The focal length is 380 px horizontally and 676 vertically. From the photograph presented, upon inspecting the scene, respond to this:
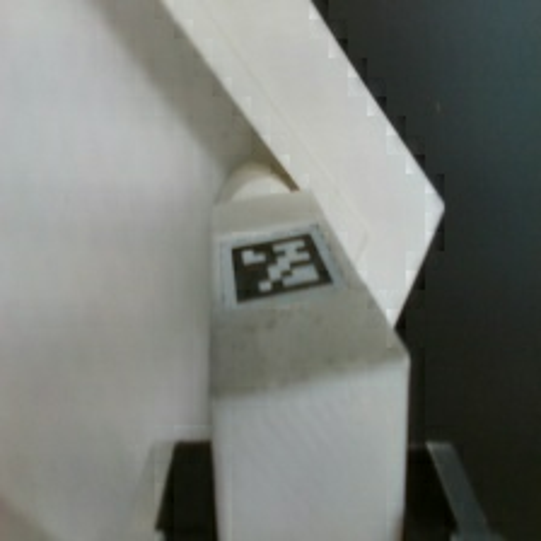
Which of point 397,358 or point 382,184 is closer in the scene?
point 397,358

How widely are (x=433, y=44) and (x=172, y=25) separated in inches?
3.98

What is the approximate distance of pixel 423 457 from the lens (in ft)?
0.261

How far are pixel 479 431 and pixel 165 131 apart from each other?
161mm

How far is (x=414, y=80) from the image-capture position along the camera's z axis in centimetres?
15.4

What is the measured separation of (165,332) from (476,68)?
14.0cm

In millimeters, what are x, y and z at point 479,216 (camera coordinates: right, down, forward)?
(89, -12, 166)

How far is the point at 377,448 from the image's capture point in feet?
0.210

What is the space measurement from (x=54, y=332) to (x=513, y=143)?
0.192 m

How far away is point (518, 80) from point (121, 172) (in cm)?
16.1

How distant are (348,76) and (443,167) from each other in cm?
6.2

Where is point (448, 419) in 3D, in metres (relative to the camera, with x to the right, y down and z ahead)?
(0.081, 0.040, 0.179)

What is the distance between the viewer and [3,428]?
148 mm

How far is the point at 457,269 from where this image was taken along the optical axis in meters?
0.169

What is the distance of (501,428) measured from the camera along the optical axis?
0.184 metres

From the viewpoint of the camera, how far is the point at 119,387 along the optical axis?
152 millimetres

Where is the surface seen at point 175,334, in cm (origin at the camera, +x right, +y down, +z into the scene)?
(-4.0, 1.5, 15.2)

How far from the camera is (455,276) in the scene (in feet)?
0.554

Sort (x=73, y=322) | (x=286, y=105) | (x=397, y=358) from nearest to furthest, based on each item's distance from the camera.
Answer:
(x=397, y=358) → (x=286, y=105) → (x=73, y=322)

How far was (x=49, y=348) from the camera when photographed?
146mm

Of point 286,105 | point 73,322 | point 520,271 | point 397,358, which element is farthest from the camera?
point 520,271

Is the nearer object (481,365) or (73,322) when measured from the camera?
(73,322)

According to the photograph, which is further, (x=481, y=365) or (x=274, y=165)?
(x=481, y=365)
